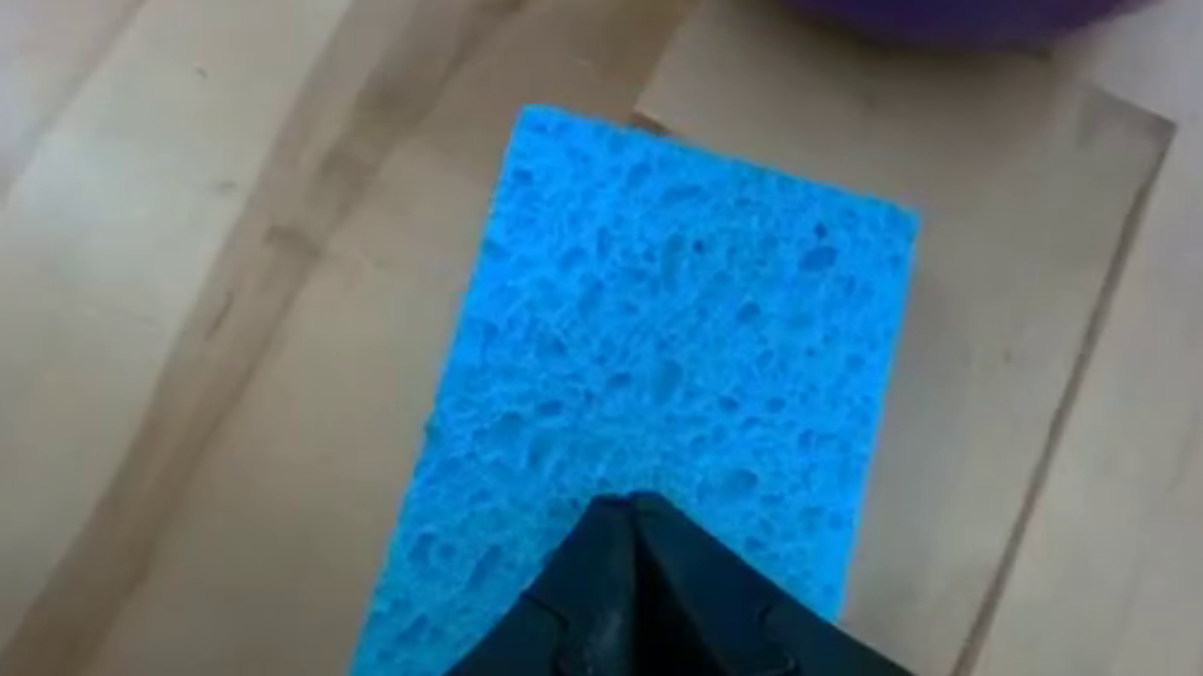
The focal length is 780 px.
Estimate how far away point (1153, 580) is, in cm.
11.9
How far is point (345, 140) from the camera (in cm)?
13.2
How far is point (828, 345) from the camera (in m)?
0.105
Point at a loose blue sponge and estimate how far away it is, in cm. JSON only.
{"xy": [646, 407], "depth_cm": 10.3}
